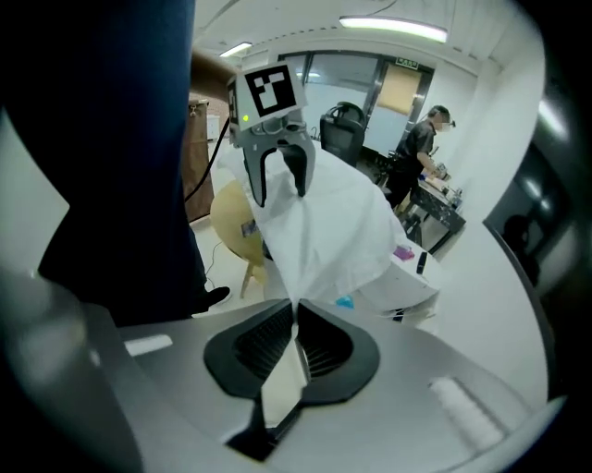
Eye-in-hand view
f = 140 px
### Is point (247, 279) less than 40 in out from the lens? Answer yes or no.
Yes

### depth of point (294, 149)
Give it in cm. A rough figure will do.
Around 21 cm

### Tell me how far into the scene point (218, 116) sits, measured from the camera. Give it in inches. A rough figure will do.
Around 115 in

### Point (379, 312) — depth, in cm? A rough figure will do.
Around 96 cm

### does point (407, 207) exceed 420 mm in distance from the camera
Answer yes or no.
Yes

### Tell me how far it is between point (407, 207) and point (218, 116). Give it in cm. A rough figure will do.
Around 475 cm

